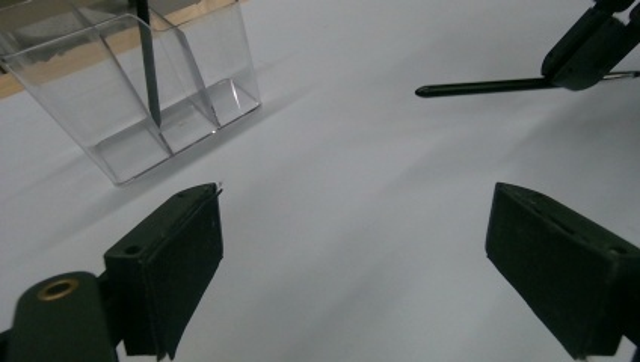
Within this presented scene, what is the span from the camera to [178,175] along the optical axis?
0.769 ft

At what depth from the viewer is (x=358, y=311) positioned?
0.170 meters

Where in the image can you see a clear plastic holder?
(187, 98)

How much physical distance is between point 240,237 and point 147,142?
0.096m

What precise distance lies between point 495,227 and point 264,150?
0.182 meters

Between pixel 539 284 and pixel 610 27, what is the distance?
0.572 feet

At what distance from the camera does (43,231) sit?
0.211 metres

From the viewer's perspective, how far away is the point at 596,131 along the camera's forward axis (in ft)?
0.780

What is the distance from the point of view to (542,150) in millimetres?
230

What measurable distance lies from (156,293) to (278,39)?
0.327m

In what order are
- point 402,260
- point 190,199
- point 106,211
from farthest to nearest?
point 106,211 → point 402,260 → point 190,199

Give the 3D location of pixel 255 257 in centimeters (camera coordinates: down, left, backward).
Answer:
(4.5, 3.8, -19.2)

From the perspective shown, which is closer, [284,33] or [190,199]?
[190,199]

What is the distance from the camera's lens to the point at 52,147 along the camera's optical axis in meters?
0.261

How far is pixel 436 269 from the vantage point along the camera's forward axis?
0.182 meters

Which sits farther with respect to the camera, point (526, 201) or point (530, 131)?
point (530, 131)

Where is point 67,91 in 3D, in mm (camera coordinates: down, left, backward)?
(-48, 137, -175)

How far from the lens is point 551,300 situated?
74 millimetres
